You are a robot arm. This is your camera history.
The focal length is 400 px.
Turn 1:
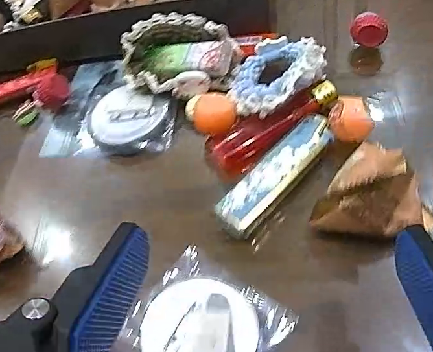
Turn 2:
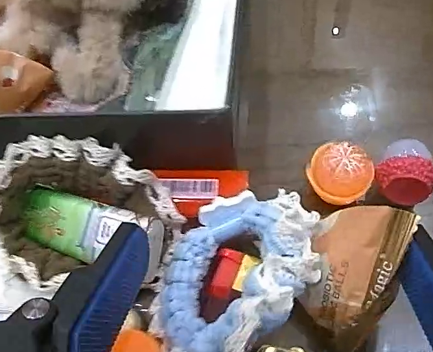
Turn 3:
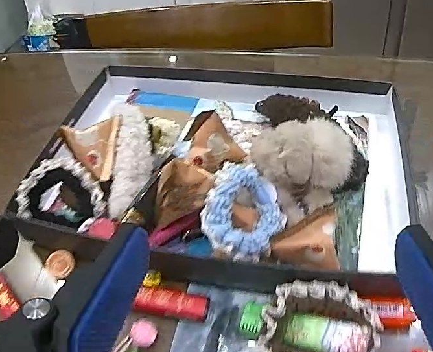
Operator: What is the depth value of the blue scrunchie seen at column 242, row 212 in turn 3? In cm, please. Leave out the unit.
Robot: 27
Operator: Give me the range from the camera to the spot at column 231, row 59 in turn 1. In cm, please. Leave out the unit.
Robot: 24
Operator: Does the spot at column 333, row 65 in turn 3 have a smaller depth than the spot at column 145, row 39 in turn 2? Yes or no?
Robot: no
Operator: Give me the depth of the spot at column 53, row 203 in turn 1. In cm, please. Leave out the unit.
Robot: 23
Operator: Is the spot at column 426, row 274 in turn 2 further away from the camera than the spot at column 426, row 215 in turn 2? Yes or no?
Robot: no
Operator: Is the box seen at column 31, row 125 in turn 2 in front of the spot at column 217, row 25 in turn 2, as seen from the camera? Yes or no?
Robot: yes
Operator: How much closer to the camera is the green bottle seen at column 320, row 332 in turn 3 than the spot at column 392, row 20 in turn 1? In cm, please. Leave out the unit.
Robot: 4
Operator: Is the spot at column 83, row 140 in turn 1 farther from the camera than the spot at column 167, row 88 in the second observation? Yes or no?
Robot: yes
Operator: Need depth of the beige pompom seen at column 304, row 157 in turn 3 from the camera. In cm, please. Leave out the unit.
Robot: 27
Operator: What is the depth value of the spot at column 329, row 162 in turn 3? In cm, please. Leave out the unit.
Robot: 27
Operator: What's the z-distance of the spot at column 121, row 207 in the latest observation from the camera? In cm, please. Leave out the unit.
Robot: 29
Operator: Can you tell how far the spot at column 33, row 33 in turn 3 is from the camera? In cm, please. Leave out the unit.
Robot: 174
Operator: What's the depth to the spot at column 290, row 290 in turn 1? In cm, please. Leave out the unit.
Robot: 17
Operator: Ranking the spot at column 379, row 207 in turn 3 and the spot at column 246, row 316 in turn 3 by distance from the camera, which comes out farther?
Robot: spot at column 379, row 207 in turn 3
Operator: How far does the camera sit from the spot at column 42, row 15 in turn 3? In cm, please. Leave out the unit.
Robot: 182
